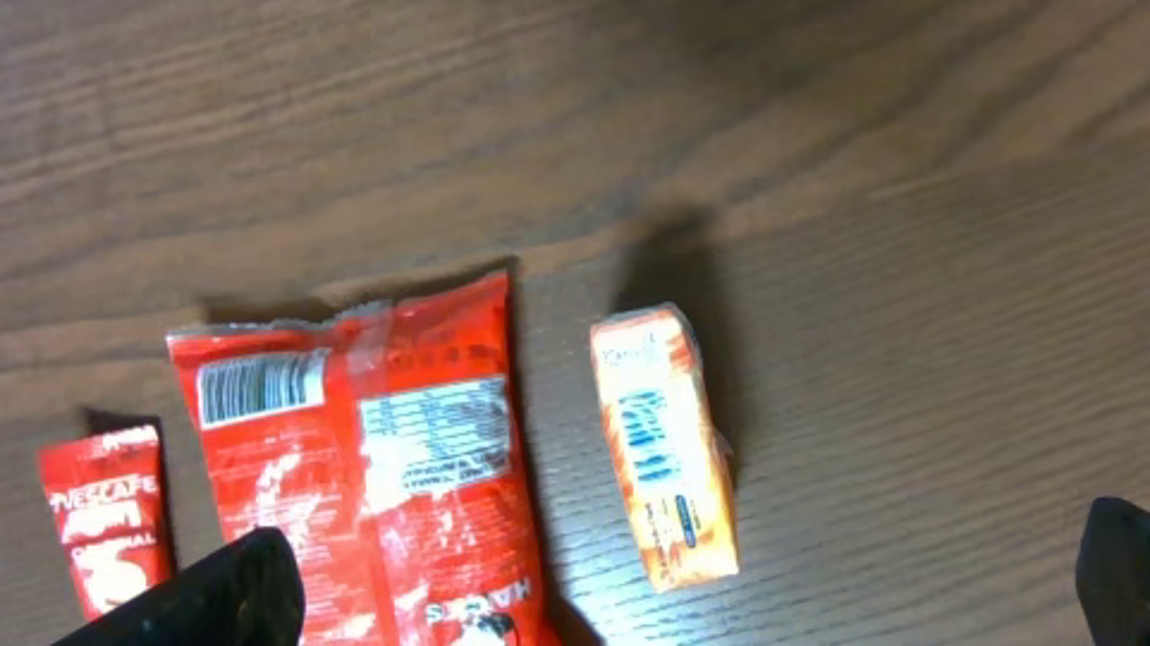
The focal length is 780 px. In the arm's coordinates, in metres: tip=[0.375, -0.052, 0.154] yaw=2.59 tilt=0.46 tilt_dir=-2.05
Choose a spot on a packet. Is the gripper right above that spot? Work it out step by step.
Packet: pixel (658, 429)
Where the gripper would land: (686, 441)
Error right in the image ≈ -0.008 m
Error up in the image ≈ 0.003 m
Image right, in the arm's axes = (cos(yaw), sin(yaw)) = (cos(2.59), sin(2.59)) = (-0.852, 0.524)
Image up, in the arm's axes = (-sin(yaw), cos(yaw)) = (-0.524, -0.852)
Move = error right × image right + error up × image up = -0.008 × (-0.852, 0.524) + 0.003 × (-0.524, -0.852) = (0.005, -0.007) m
Goal = tip + move = (0.375, -0.052) + (0.005, -0.007) = (0.380, -0.059) m
Distance to move = √(0.005² + (-0.007)²) = 0.009 m
Lined up (within 0.02 m)? 0.009 < 0.02, so yes
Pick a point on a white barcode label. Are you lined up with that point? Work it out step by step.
White barcode label: pixel (254, 386)
Where the gripper would land: (686, 441)
Error right in the image ≈ -0.133 m
Error up in the image ≈ 0.011 m
Image right, in the arm's axes = (cos(yaw), sin(yaw)) = (cos(2.59), sin(2.59)) = (-0.852, 0.524)
Image up, in the arm's axes = (-sin(yaw), cos(yaw)) = (-0.524, -0.852)
Move = error right × image right + error up × image up = -0.133 × (-0.852, 0.524) + 0.011 × (-0.524, -0.852) = (0.108, -0.079) m
Goal = tip + move = (0.375, -0.052) + (0.108, -0.079) = (0.483, -0.131) m
Distance to move = √(0.108² + (-0.079)²) = 0.134 m
Lined up (within 0.02 m)? 0.134 ≥ 0.02, so no
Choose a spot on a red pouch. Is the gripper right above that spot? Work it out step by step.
Red pouch: pixel (99, 472)
Where the gripper would land: (686, 441)
Error right in the image ≈ -0.198 m
Error up in the image ≈ -0.021 m
Image right, in the arm's axes = (cos(yaw), sin(yaw)) = (cos(2.59), sin(2.59)) = (-0.852, 0.524)
Image up, in the arm's axes = (-sin(yaw), cos(yaw)) = (-0.524, -0.852)
Move = error right × image right + error up × image up = -0.198 × (-0.852, 0.524) + (-0.021) × (-0.524, -0.852) = (0.180, -0.086) m
Goal = tip + move = (0.375, -0.052) + (0.180, -0.086) = (0.555, -0.138) m
Distance to move = √(0.180² + (-0.086)²) = 0.199 m
Lined up (within 0.02 m)? 0.199 ≥ 0.02, so no
